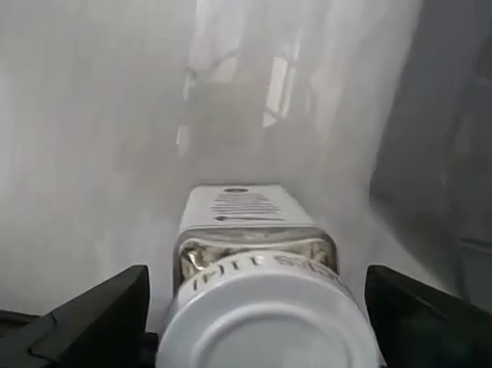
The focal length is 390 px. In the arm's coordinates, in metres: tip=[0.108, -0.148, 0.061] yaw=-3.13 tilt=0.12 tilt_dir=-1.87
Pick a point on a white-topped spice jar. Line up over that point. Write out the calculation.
White-topped spice jar: at (260, 347)
Where the gripper would land: (262, 284)
Error right in the image ≈ -0.005 m
Error up in the image ≈ 0.000 m
Image right, in the arm's axes = (cos(yaw), sin(yaw)) = (cos(-3.13), sin(-3.13)) = (-1.000, -0.012)
Image up, in the arm's axes = (-sin(yaw), cos(yaw)) = (0.012, -1.000)
Move = error right * image right + error up * image up = -0.005 * (-1.000, -0.012) + 0.000 * (0.012, -1.000) = (0.005, 0.000) m
Target = tip + move = (0.108, -0.148) + (0.005, 0.000) = (0.113, -0.148) m
Distance to move = sqrt(0.005^2 + 0.000^2) = 0.005 m
Lined up already (within 0.02 m)? 0.005 < 0.02, so yes
